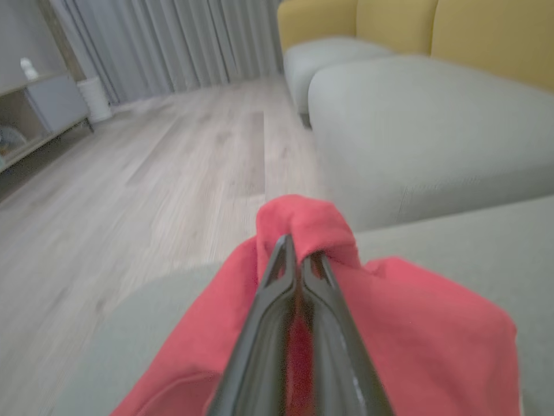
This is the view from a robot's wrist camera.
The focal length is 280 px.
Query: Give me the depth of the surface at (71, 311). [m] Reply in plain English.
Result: I'd estimate 0.84 metres.
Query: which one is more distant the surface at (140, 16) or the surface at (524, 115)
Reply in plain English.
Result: the surface at (140, 16)
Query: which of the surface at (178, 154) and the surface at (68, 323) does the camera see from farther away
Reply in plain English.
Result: The more distant is the surface at (178, 154).
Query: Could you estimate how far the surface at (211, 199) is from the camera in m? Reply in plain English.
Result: It's about 1.21 metres away.
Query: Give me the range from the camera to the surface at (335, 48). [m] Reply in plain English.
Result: 1.71 metres from the camera.
